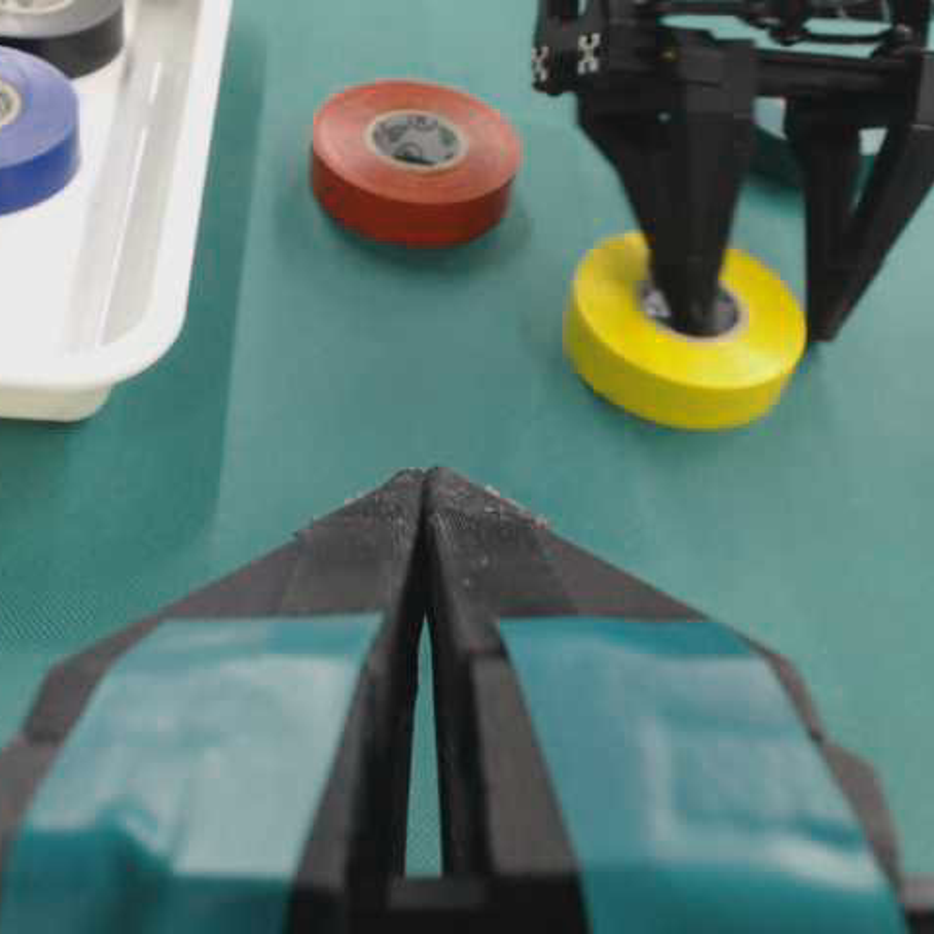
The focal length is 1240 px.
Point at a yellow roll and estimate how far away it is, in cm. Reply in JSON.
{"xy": [641, 359], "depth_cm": 37.7}
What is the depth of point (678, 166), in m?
0.352
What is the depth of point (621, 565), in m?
0.345
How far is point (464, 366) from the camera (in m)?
0.392
